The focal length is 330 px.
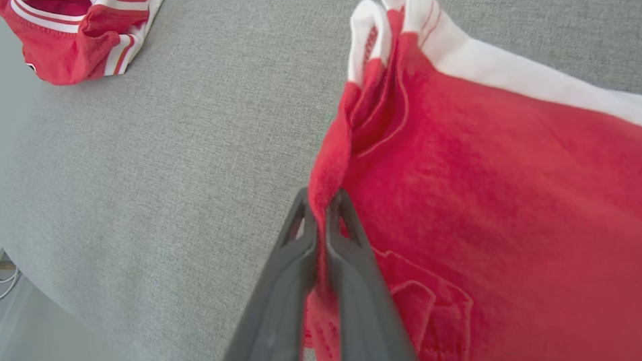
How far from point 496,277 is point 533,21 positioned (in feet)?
0.425

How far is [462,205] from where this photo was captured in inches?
5.68

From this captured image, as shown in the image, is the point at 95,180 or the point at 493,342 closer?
the point at 493,342

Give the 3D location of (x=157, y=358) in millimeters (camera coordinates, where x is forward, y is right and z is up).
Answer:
(231, -110, -120)

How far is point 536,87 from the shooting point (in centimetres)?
15.0

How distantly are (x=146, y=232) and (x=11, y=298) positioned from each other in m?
0.934

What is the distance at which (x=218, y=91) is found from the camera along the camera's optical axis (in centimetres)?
23.7

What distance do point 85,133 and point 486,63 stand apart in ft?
1.097

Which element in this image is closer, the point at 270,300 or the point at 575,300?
the point at 270,300

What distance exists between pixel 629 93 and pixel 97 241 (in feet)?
1.171

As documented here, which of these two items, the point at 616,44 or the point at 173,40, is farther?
the point at 173,40

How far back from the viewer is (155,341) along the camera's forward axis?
234 mm

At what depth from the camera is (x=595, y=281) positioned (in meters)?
0.125

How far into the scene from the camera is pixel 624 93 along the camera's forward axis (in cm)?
13.6

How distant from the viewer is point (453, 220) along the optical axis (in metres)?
0.144

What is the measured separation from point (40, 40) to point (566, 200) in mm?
416

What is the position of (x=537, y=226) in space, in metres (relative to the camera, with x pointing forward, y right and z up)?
(0.135, 0.090, -0.019)

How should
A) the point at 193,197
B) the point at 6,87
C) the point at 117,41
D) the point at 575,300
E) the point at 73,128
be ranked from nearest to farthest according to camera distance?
the point at 575,300 → the point at 193,197 → the point at 117,41 → the point at 73,128 → the point at 6,87

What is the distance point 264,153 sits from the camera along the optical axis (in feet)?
0.682

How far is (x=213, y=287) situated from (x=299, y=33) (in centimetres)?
17.4

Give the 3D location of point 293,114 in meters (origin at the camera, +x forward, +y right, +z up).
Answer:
(0.205, -0.017, 0.041)

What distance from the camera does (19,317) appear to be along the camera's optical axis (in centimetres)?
83.8

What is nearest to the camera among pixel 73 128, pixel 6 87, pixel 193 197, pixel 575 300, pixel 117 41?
pixel 575 300
